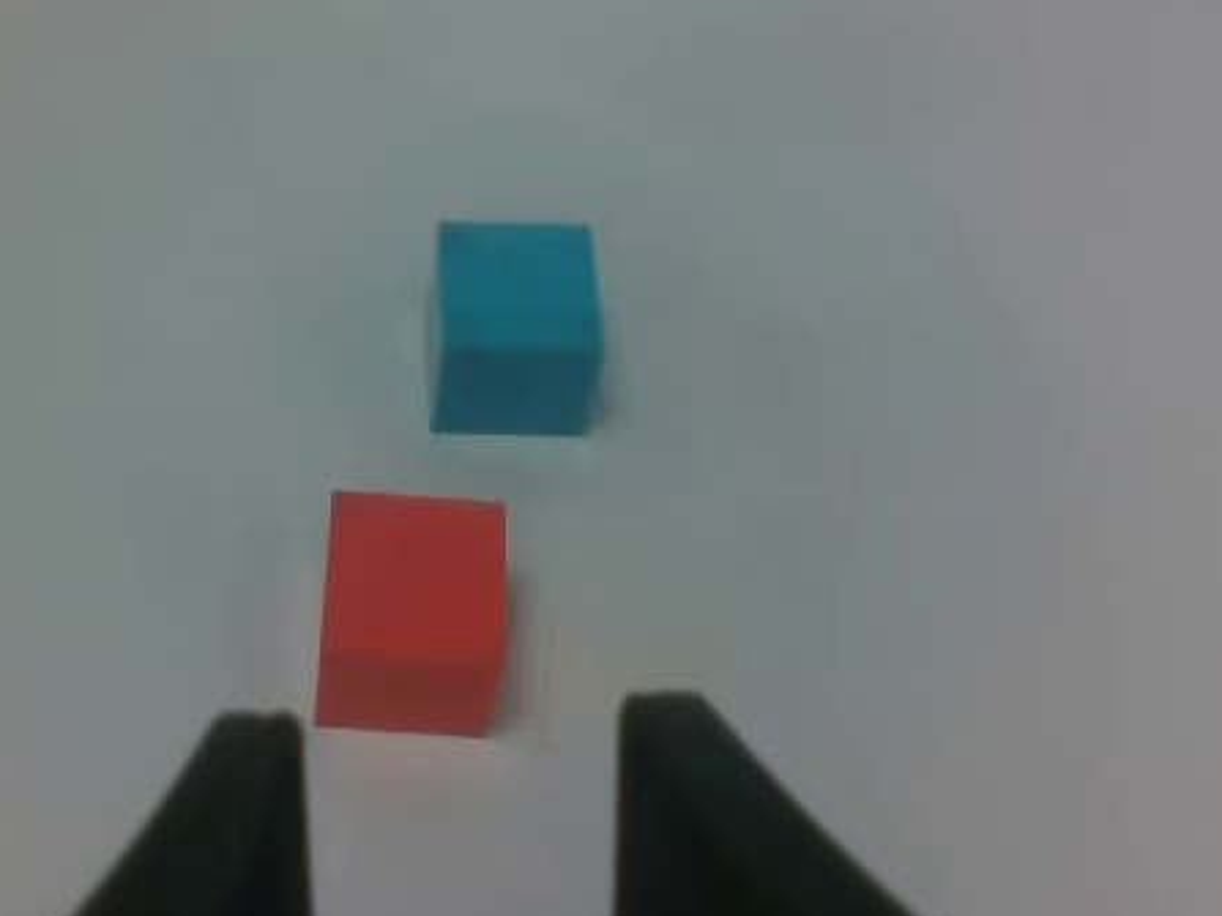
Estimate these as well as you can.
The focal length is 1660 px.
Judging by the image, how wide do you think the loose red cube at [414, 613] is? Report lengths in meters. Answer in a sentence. The span of the loose red cube at [414, 613] from edge to edge is 0.041 m.
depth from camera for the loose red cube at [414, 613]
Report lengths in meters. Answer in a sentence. The loose red cube at [414, 613] is at a depth of 0.362 m.
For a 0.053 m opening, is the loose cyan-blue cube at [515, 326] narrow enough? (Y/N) Y
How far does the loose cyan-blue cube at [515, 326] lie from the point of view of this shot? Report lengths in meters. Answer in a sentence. In camera coordinates, the loose cyan-blue cube at [515, 326] has a depth of 0.410 m.
